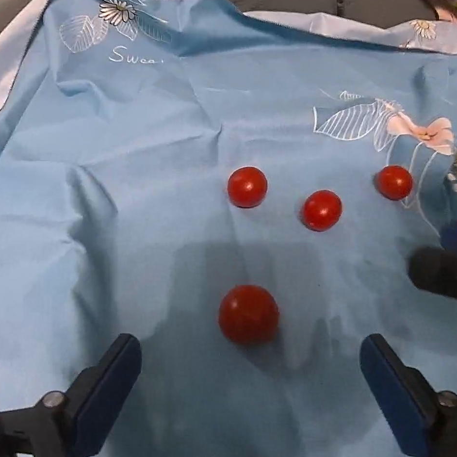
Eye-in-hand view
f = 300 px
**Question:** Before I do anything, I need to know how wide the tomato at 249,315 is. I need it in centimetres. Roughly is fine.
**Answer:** 3 centimetres.

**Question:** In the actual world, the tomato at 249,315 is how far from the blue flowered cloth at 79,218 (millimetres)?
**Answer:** 113 millimetres.

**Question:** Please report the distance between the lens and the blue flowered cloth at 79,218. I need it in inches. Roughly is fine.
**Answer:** 6 inches.

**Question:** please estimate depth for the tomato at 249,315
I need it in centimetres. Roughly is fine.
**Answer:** 14 centimetres.

